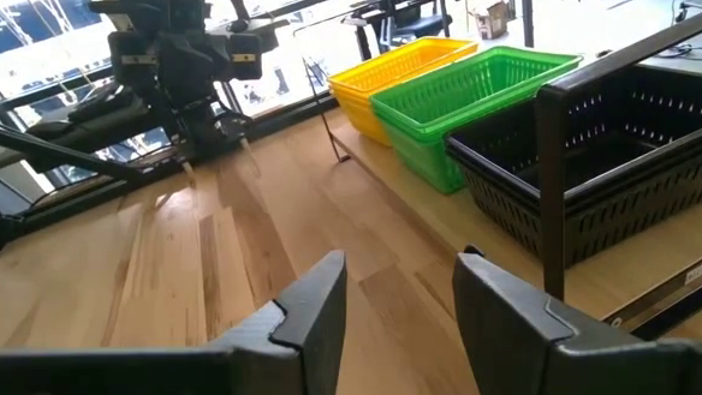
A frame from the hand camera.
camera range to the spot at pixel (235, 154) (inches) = 27.4
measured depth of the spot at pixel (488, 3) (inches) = 162.9
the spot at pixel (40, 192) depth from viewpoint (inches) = 30.8
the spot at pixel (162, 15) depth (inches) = 19.6
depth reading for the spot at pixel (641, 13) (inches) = 133.2
